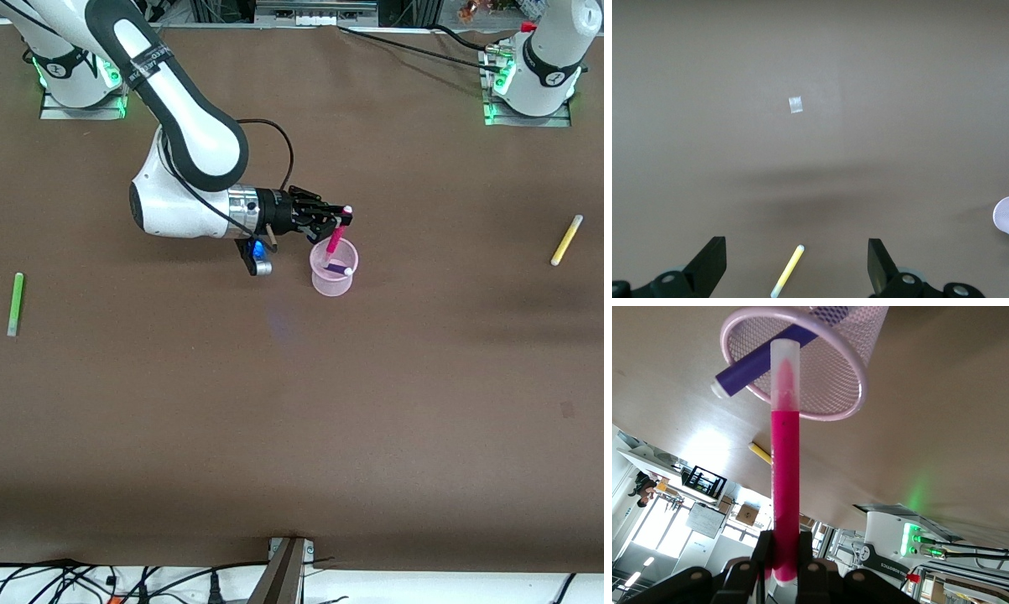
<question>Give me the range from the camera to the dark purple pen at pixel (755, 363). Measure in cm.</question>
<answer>Approximately 15.5cm.</answer>
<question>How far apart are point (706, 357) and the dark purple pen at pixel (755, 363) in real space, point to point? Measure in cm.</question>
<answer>Approximately 23.9cm.</answer>
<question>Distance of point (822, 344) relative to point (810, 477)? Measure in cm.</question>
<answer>Approximately 53.5cm.</answer>
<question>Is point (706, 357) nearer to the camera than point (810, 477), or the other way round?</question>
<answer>Point (706, 357).</answer>
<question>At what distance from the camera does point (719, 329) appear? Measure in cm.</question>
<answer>Approximately 29.5cm.</answer>
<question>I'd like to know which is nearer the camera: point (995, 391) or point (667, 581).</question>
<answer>Point (667, 581).</answer>
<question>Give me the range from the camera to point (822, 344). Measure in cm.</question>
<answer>Approximately 16.7cm.</answer>
